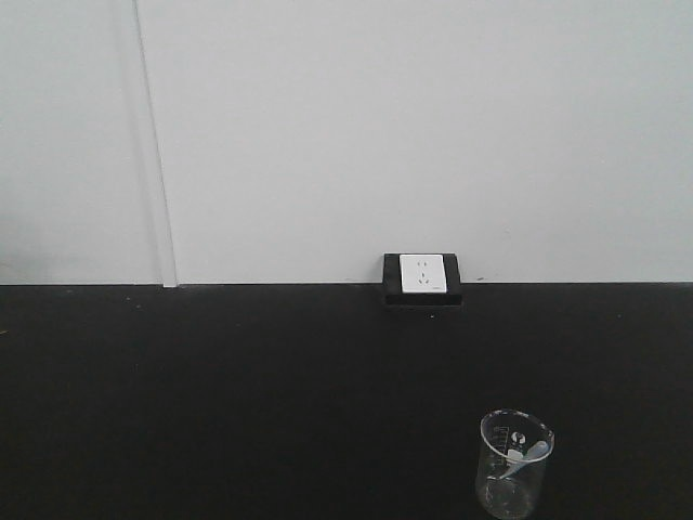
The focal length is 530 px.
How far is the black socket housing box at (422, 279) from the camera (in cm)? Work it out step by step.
Edges: (422, 252), (422, 306)
True size ≈ 10.9 cm
Size in the image = 306 - 252 = 54 px
Depth = focal length * true size / size in the image = 530 * 10.9 / 54 = 107.0 cm
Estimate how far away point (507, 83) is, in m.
0.950
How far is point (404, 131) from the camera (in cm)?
97.5
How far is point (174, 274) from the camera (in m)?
1.081
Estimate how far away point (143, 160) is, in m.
0.994
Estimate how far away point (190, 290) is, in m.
1.079
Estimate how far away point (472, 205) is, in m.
1.035
